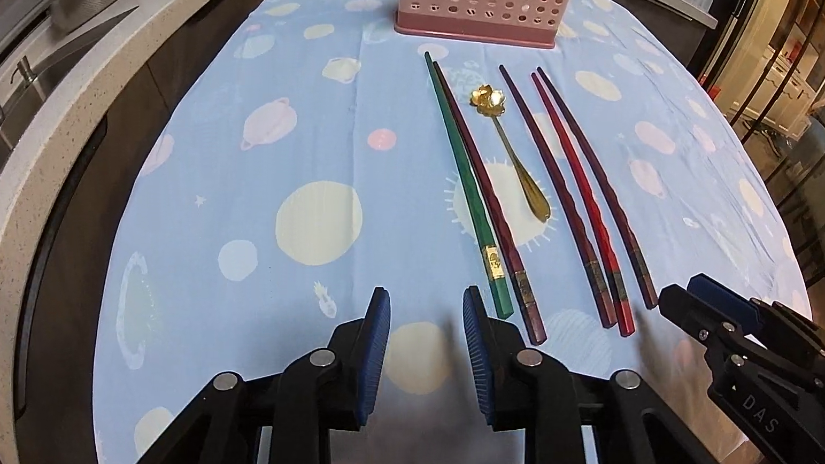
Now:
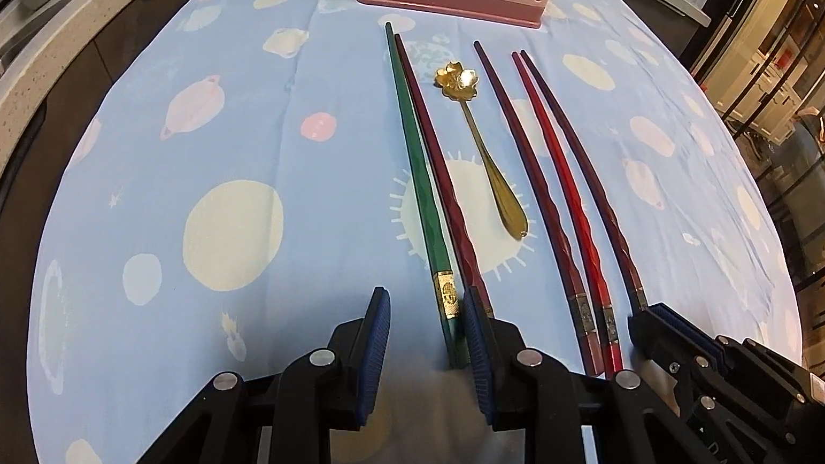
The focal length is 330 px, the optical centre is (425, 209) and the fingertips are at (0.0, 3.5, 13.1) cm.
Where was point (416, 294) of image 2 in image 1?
[468, 263]
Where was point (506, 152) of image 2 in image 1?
[531, 156]
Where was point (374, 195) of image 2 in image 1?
[431, 191]
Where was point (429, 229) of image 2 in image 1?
[476, 215]
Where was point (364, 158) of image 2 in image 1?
[421, 163]
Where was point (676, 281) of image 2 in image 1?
[678, 257]
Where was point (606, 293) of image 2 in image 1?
[615, 262]
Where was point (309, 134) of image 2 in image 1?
[375, 145]
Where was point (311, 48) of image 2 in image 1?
[365, 75]
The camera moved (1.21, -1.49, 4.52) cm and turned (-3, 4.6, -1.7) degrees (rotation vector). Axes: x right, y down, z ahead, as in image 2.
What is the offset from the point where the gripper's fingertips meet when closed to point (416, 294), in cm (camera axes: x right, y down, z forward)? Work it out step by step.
Match in image 1: (468, 263)
Lens distortion: small
Corrected for the turn = (468, 263) rotated by (3, -4.6, 1.7) degrees = (440, 246)
Parallax in y = 246 - 294 = -48 px
Pixels from centre = 246 - 209 = 37 px
Depth = (focal length * move down - pixels from centre * move ahead) / parallax = (330 * (-1.49) - 37 * 4.52) / (-48) = (-491.7 - 167.24) / (-48) = -658.94 / (-48) = 13.7 cm
Right of the camera = (x - centre x) * depth / focal length = (416 - 425) * 13.7 / 330 = -0.4 cm
Down from the camera = (y - centre y) * depth / focal length = (294 - 209) * 13.7 / 330 = 3.5 cm
From the fingertips = (right, down, depth) - fingertips = (-0.4, 3.5, 13.7) - (0.0, 3.5, 13.1) = (-0.4, 0.0, 0.6) cm
If I closed now, would that point be between the fingertips? maybe
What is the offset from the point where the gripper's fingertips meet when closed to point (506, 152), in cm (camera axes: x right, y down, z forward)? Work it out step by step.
Match in image 1: (531, 156)
Lens distortion: small
Corrected for the turn = (531, 156) rotated by (3, -4.6, 1.7) degrees = (505, 142)
Parallax in y = 142 - 152 = -10 px
Pixels from centre = 142 - 209 = -67 px
Depth = (focal length * move down - pixels from centre * move ahead) / parallax = (330 * (-1.49) - (-67) * 4.52) / (-10) = (-491.7 - (-302.84)) / (-10) = -188.86 / (-10) = 18.9 cm
Right of the camera ~ 4.8 cm
Down from the camera ~ -3.4 cm
From the fingertips = (right, down, depth) - fingertips = (4.8, -3.4, 18.9) - (0.0, 3.5, 13.1) = (4.8, -6.9, 5.8) cm
If I closed now, would that point be between the fingertips? no
